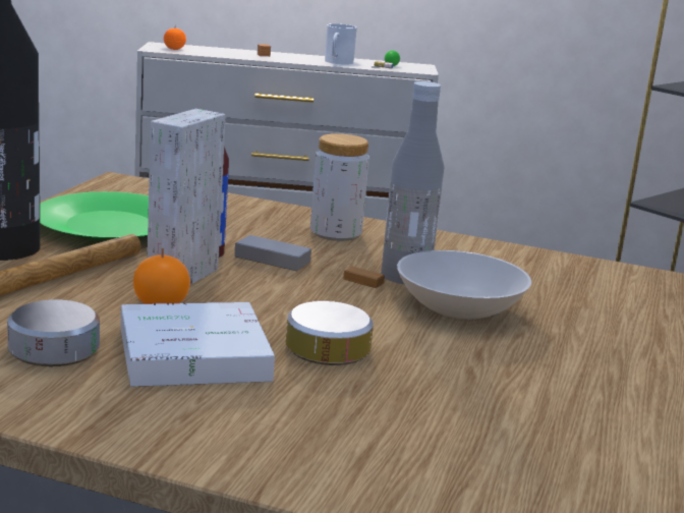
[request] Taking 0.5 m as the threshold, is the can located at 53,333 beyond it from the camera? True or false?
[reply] true
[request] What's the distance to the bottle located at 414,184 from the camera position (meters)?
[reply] 1.21
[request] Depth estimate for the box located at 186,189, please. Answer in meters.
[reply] 1.14
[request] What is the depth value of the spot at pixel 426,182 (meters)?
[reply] 1.21
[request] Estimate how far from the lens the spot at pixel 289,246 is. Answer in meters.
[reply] 1.28
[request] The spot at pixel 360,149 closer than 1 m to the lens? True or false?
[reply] false
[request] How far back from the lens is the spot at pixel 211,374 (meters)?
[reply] 0.96
